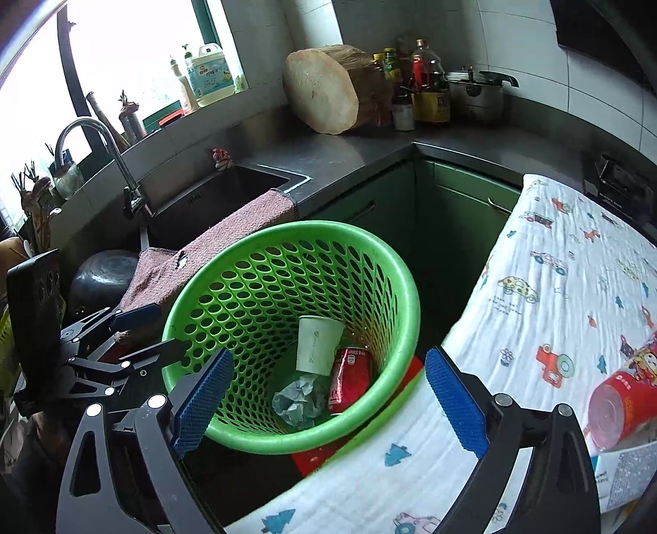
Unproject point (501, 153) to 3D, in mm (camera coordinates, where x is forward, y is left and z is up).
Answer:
(446, -417, 304)

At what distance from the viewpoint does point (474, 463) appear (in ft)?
0.381

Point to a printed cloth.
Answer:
(554,296)

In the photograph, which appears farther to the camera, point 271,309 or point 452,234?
point 452,234

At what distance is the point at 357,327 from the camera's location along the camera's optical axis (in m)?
0.399

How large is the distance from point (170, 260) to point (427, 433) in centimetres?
45.2

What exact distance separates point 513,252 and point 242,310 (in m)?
0.369

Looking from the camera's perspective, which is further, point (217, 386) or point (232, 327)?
point (232, 327)

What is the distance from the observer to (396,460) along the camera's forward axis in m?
0.135

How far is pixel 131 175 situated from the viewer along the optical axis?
0.510m

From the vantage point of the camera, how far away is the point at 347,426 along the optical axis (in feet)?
0.488

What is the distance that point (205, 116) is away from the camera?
63.1 centimetres

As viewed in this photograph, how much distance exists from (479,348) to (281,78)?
1009 millimetres

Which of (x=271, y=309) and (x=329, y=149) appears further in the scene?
(x=329, y=149)

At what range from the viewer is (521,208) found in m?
0.285

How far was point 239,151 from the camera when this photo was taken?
748 millimetres

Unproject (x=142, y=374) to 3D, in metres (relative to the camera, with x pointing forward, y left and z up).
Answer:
(0.129, 0.127, -0.065)

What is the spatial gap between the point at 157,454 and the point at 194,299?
274 mm
